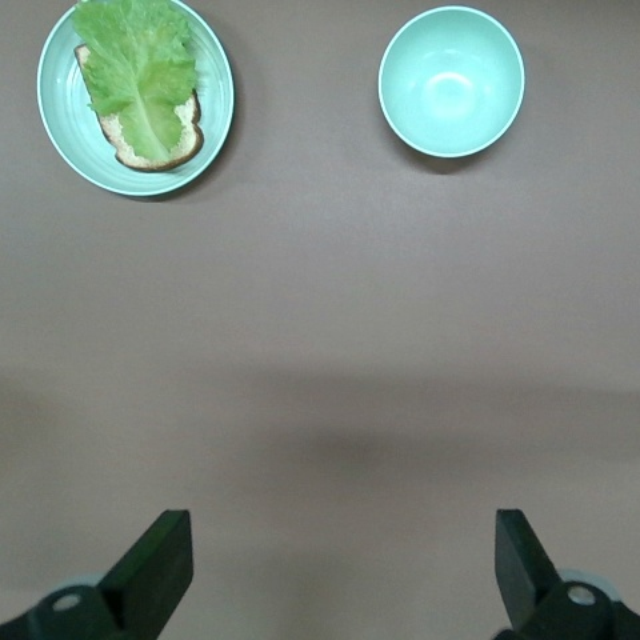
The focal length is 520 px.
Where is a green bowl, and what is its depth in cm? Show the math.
Pixel: (452, 82)
Edge pixels: (378, 82), (526, 82)
Size in the image = 526 - 378 = 148 px
Real size ~ 13.9 cm
Distance = focal length * real size / size in the image = 520 * 13.9 / 148 = 48.8 cm
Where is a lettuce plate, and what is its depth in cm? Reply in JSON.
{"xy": [214, 127], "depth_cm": 53.4}
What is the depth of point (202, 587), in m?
0.614
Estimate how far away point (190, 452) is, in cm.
59.1
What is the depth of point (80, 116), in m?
0.538
